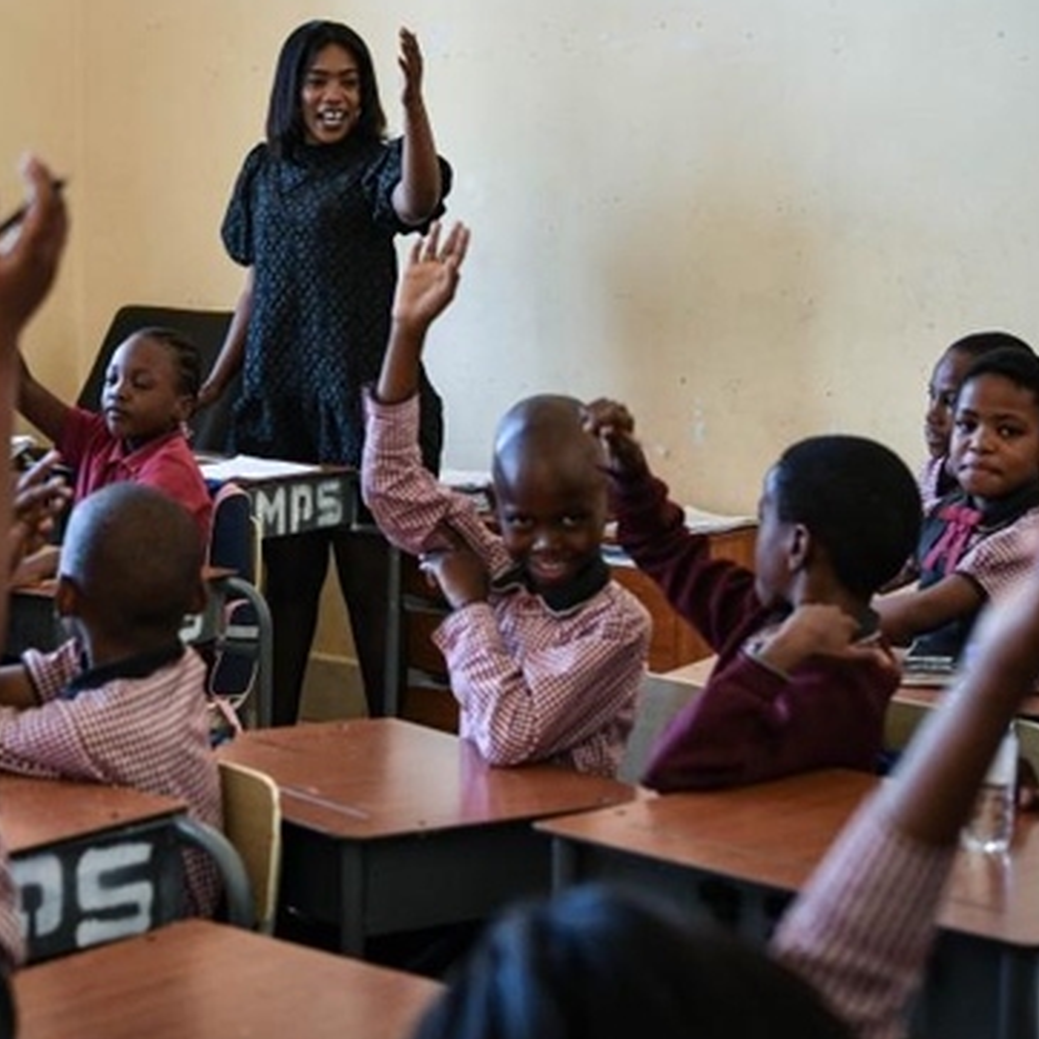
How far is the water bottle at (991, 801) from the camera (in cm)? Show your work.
Opposite edges: (1016, 729), (967, 849)
Real span: about 14.1 cm
Apparent span = sqrt((1016 - 967)^2 + (849 - 729)^2) = 130 px
Focal length: about 2520 px
Distance from the camera = focal length * real span / apparent span = 2520 * 14.1 / 130 = 273.3 cm
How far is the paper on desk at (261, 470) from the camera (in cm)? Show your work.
Opposite edges: (199, 468), (324, 469)
Real span: about 28.2 cm
Apparent span = sqrt((324 - 199)^2 + (469 - 468)^2) = 125 px
Distance from the camera = focal length * real span / apparent span = 2520 * 28.2 / 125 = 568.5 cm
